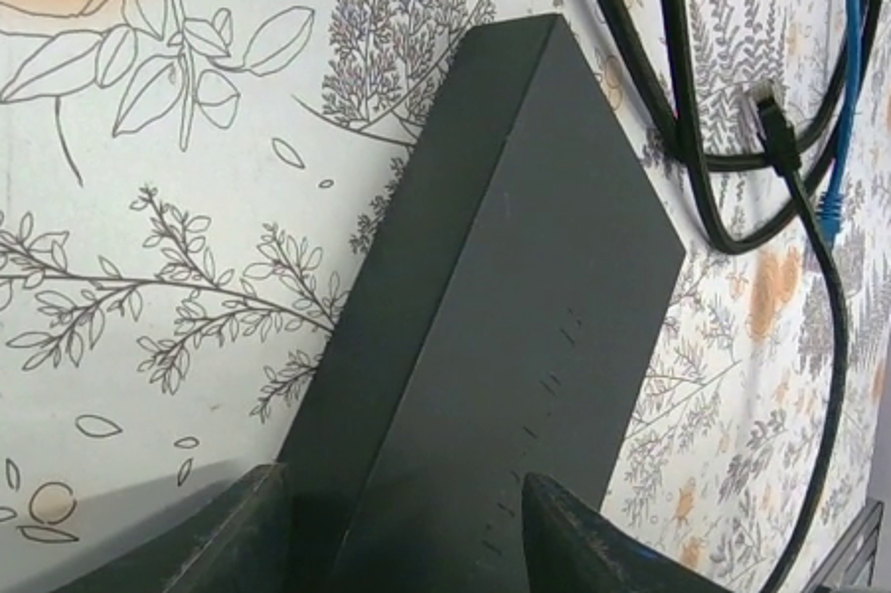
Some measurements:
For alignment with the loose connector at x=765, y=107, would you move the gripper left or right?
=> right
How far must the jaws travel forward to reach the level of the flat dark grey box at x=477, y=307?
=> approx. 3.4 cm
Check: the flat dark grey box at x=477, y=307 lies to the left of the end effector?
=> no
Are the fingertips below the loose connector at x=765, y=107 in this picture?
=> yes
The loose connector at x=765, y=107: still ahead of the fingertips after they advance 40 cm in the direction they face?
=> no
